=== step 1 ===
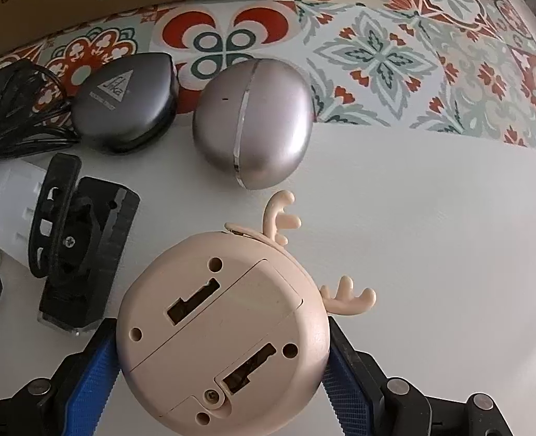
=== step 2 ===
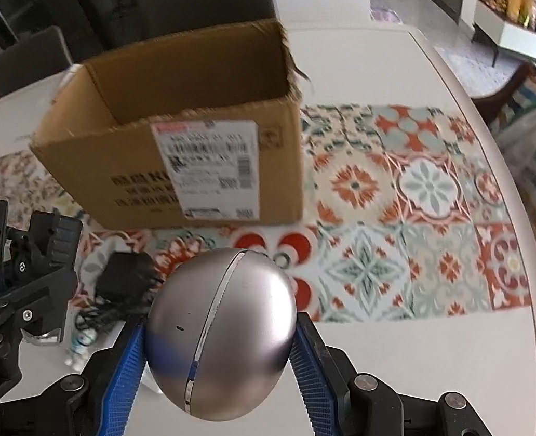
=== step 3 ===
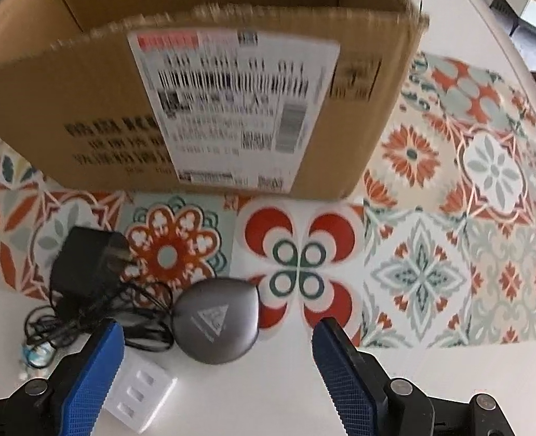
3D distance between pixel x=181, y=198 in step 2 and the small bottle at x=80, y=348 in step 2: 179 mm
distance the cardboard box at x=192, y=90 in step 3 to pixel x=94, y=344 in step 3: 104 mm
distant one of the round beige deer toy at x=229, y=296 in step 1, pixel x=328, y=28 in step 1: pixel x=328, y=28 in step 1
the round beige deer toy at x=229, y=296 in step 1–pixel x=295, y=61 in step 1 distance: 136 mm
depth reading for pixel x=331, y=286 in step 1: 136 mm
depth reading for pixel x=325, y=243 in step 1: 141 mm
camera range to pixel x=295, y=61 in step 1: 164 mm
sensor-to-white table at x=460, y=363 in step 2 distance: 235 mm
